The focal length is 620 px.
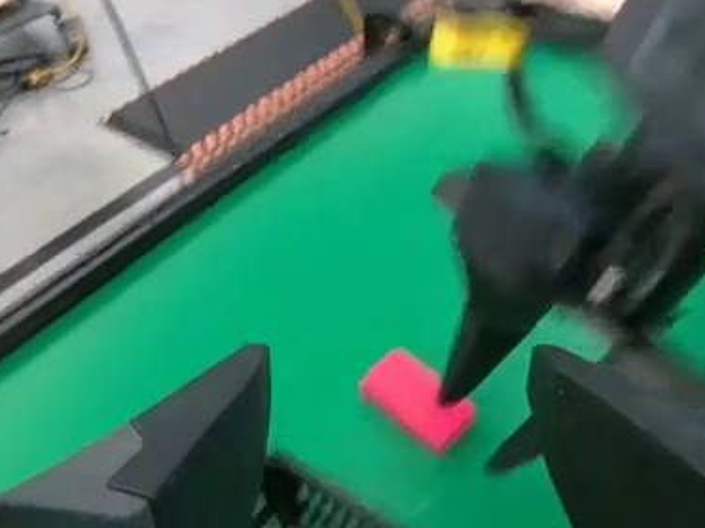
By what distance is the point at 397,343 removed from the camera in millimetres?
405

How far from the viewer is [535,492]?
1.083 feet

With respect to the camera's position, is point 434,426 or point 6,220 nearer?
point 434,426

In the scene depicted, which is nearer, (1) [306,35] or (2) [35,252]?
(2) [35,252]

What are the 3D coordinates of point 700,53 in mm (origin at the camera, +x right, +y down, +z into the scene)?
(95, -58, 169)

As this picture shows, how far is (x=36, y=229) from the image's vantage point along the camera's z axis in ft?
6.517

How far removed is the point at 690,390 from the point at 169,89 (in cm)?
251.2

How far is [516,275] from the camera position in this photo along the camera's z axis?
215mm

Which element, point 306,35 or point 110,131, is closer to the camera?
point 110,131

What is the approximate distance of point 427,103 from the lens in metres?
0.605

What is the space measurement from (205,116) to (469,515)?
2177 mm

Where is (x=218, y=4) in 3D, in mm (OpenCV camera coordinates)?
(-667, -1294, 3051)

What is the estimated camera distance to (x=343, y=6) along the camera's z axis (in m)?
2.884

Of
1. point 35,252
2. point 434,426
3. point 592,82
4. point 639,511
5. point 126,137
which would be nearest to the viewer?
point 639,511

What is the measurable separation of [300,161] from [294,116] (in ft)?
0.177

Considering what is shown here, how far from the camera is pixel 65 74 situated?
2.734m

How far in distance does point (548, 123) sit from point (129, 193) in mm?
1792

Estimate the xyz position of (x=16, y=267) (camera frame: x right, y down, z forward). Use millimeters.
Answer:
(-1040, 12, 1872)

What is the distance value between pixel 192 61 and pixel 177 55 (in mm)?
109

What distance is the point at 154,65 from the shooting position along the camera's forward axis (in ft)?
8.691

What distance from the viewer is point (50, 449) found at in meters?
0.370

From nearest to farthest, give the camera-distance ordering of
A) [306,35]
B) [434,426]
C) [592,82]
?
[434,426]
[592,82]
[306,35]

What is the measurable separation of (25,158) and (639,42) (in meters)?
2.518
